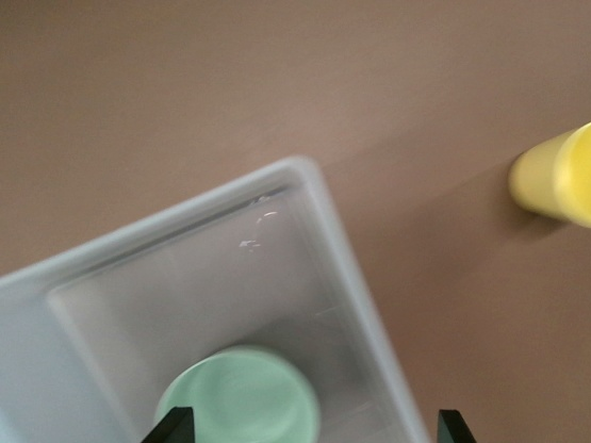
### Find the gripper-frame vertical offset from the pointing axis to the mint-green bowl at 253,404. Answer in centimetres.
Down: 8.2 centimetres.

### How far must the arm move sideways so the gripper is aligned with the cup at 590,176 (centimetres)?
Right: 21.5 centimetres.

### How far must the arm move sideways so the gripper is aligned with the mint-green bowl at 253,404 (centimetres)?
Left: 7.0 centimetres.

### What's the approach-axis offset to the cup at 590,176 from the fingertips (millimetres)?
187 millimetres.

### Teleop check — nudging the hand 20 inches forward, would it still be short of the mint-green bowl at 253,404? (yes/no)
No.

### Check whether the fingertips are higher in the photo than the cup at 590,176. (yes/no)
No.

